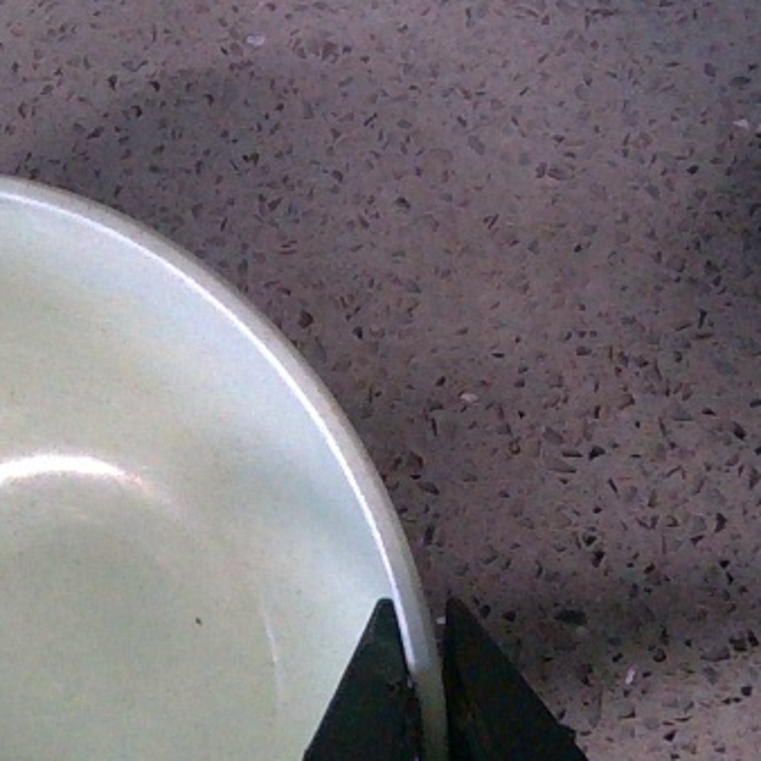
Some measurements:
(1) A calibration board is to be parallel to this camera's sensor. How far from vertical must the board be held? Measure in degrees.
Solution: 76
